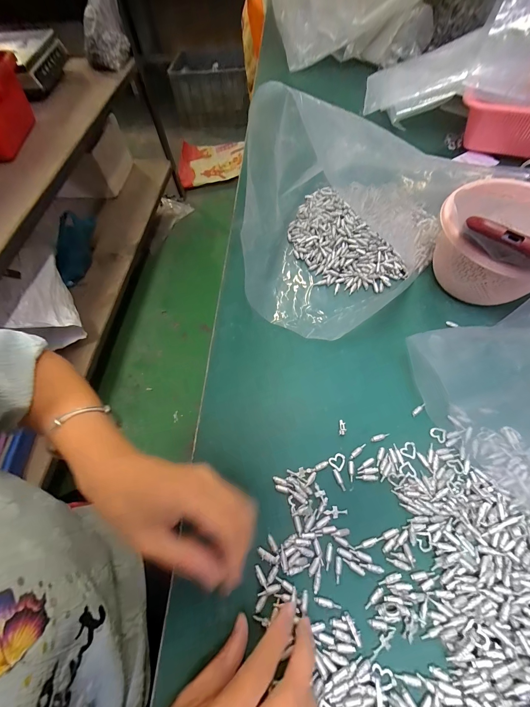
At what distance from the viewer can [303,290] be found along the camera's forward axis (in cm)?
38.3

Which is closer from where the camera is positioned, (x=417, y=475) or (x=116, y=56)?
(x=417, y=475)

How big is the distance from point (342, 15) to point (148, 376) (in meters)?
1.143

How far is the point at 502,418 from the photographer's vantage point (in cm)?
29.5

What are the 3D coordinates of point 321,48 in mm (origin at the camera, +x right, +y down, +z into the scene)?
(127, -686, 644)

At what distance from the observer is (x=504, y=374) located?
260mm

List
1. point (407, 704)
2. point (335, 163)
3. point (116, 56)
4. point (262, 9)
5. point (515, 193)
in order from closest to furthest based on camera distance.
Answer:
point (407, 704) → point (515, 193) → point (335, 163) → point (262, 9) → point (116, 56)

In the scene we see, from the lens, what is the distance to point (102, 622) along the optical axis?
224mm

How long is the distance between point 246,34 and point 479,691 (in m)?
1.665

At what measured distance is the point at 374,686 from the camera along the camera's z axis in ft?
0.672

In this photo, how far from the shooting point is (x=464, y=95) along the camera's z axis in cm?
45.6

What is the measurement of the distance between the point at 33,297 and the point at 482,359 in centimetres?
101.0

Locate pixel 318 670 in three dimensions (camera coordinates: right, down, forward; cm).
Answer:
(3.9, 23.3, 21.0)

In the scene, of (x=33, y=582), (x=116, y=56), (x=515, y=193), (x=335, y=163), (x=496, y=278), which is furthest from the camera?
(x=116, y=56)

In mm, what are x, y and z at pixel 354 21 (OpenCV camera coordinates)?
(193, -713, 615)

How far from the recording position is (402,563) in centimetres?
24.0

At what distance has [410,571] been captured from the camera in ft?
0.781

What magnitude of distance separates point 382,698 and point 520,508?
0.599ft

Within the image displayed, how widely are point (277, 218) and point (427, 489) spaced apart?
36.3 centimetres

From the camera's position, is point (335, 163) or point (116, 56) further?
point (116, 56)

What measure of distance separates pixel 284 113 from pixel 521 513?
1.358ft

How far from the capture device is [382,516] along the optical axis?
0.848 feet

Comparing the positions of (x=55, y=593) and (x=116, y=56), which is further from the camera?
(x=116, y=56)
